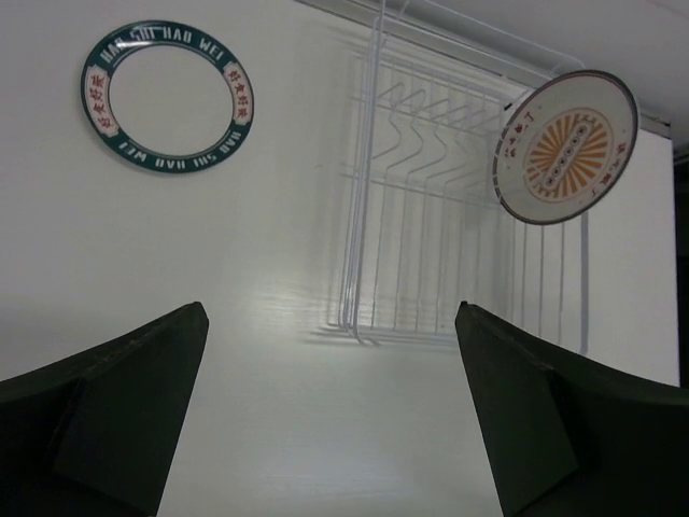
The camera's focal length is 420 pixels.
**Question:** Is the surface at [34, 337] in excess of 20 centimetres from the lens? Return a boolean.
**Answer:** true

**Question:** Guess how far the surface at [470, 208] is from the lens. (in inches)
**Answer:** 24.3 inches from the camera.

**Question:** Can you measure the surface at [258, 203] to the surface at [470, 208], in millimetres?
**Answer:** Around 308 millimetres.

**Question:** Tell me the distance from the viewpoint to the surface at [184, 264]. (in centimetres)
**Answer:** About 47.0 centimetres.

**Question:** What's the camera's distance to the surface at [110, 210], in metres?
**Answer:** The camera is 0.449 metres from the surface at [110, 210].

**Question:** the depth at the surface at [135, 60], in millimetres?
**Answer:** 473 millimetres from the camera.

